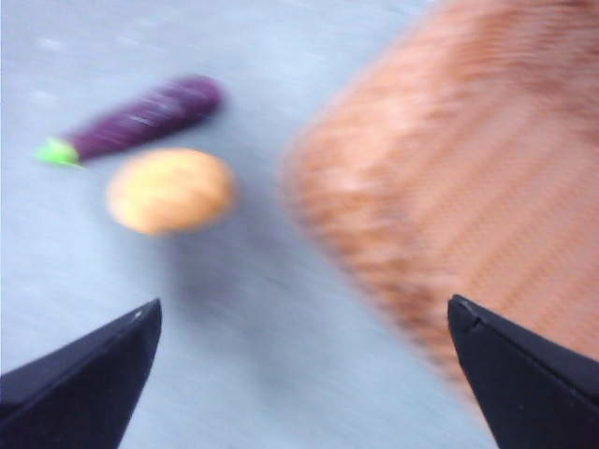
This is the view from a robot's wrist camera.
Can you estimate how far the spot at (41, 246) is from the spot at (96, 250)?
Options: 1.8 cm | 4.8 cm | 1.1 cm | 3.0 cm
4.8 cm
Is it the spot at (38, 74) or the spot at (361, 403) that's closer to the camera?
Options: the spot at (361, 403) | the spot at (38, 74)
the spot at (361, 403)
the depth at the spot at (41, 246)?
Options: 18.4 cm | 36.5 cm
36.5 cm
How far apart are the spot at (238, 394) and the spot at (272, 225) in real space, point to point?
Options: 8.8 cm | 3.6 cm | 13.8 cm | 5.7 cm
13.8 cm
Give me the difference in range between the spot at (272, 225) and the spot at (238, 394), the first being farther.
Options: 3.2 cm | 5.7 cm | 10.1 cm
5.7 cm
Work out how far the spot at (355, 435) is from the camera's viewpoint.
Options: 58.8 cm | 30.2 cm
30.2 cm
